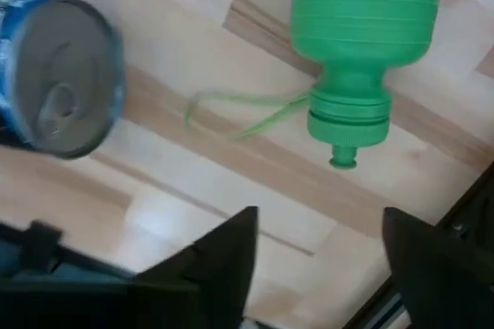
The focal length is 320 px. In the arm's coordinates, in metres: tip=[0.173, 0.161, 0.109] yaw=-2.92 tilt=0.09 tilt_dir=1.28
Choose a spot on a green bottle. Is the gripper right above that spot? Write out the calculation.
Green bottle: at (361, 29)
Where the gripper would land: (316, 143)
Error right in the picture ≈ 0.018 m
Error up in the picture ≈ 0.060 m
Picture right, in the arm's axes = (cos(yaw), sin(yaw)) = (cos(-2.92), sin(-2.92)) = (-0.976, -0.220)
Picture up, in the arm's axes = (-sin(yaw), cos(yaw)) = (0.220, -0.976)
Move = error right · picture right + error up · picture up = 0.018 · (-0.976, -0.220) + 0.060 · (0.220, -0.976) = (-0.004, -0.063) m
Target = tip + move = (0.173, 0.161) + (-0.004, -0.063) = (0.169, 0.098) m
Distance to move = √((-0.004)² + (-0.063)²) = 0.063 m
Lined up (within 0.02 m)? 0.063 ≥ 0.02, so no
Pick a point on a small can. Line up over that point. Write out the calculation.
Small can: at (53, 81)
Where the gripper would land: (316, 143)
Error right in the picture ≈ -0.129 m
Error up in the picture ≈ 0.036 m
Picture right, in the arm's axes = (cos(yaw), sin(yaw)) = (cos(-2.92), sin(-2.92)) = (-0.976, -0.220)
Picture up, in the arm's axes = (-sin(yaw), cos(yaw)) = (0.220, -0.976)
Move = error right · picture right + error up · picture up = -0.129 · (-0.976, -0.220) + 0.036 · (0.220, -0.976) = (0.134, -0.007) m
Target = tip + move = (0.173, 0.161) + (0.134, -0.007) = (0.307, 0.154) m
Distance to move = √(0.134² + (-0.007)²) = 0.134 m
Lined up before the move (within 0.02 m)? 0.134 ≥ 0.02, so no
